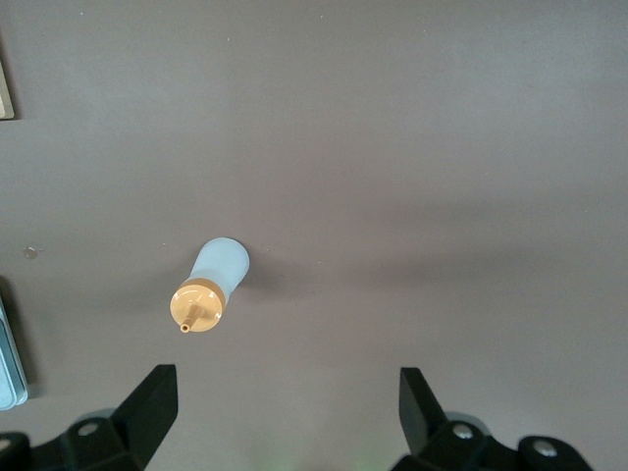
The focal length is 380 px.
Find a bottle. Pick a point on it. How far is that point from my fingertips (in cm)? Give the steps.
Where the fingertips would meet: pixel (291, 375), depth ~ 16.4 cm
Bottle: pixel (199, 301), depth ~ 38.2 cm
Forward = object depth - fingertip depth = 38.2 - 16.4 = 21.8 cm
Right of the fingertips ~ -10.7 cm
Down from the fingertips ~ 0.5 cm
Total distance = sqrt(forward**2 + right**2 + down**2) = sqrt(21.8**2 + (-10.7)**2 + 0.5**2) = 24.3 cm
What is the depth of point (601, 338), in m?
0.599
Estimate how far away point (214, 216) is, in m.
0.522
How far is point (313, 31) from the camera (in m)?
0.468
